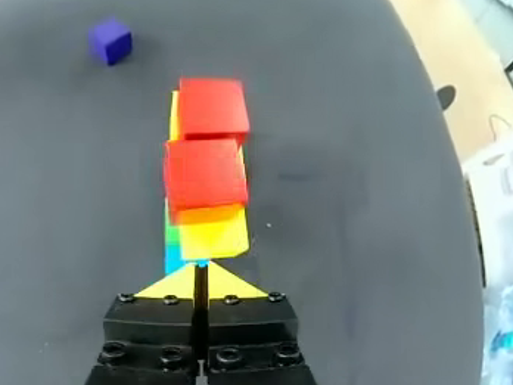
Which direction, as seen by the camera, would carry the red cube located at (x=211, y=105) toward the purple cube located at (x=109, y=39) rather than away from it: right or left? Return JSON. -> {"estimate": "left"}
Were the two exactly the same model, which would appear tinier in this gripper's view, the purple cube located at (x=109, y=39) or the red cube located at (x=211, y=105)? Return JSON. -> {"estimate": "the purple cube"}
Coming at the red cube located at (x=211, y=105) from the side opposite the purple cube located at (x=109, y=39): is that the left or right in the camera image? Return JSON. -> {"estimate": "right"}
